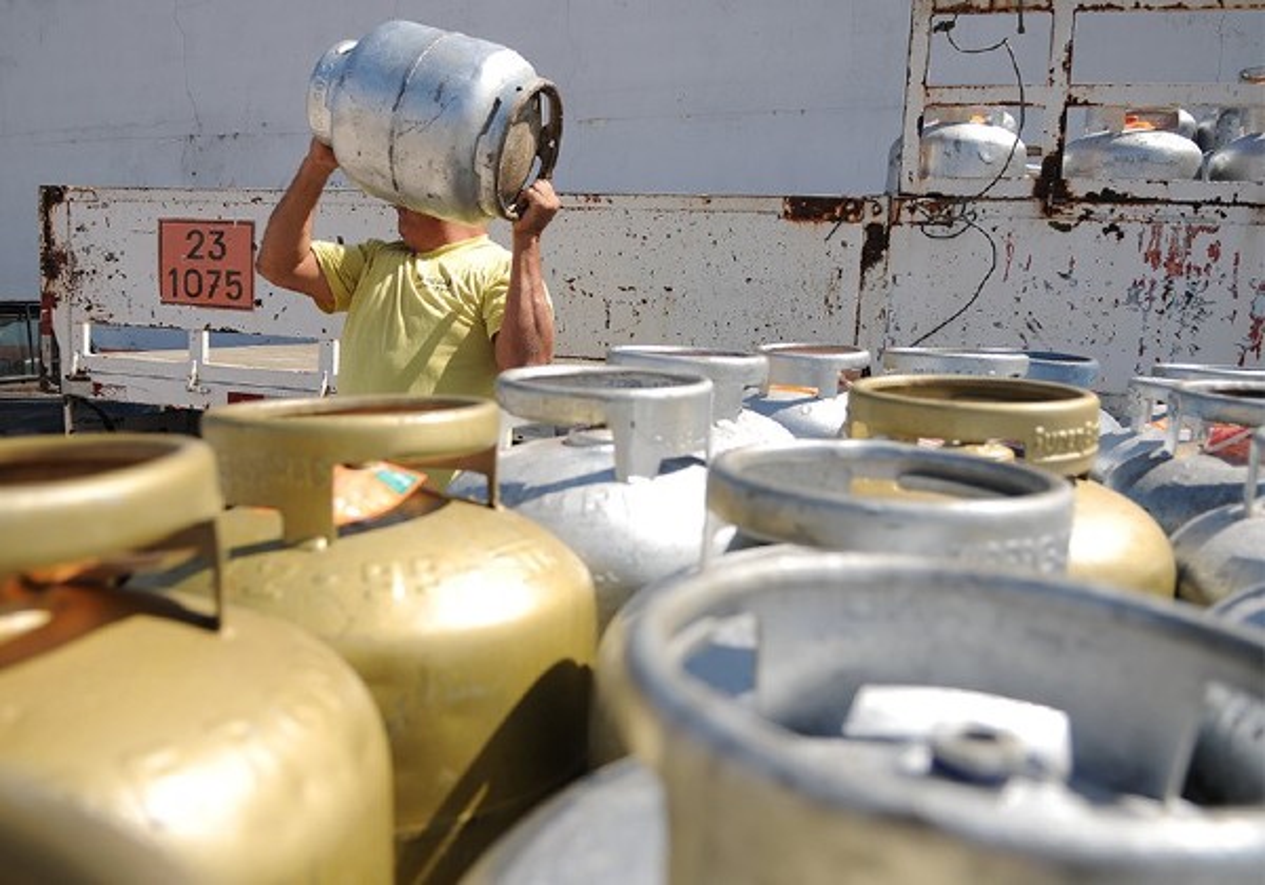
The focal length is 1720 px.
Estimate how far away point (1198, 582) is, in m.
1.55
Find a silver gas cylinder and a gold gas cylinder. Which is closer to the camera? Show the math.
Silver gas cylinder: at (863, 521), depth: about 124.3 cm
Gold gas cylinder: at (1040, 443), depth: about 146.0 cm
Compare the depths: 124.3 < 146.0
Closer: silver gas cylinder
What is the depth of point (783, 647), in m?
1.16
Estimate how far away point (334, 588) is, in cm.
132.2
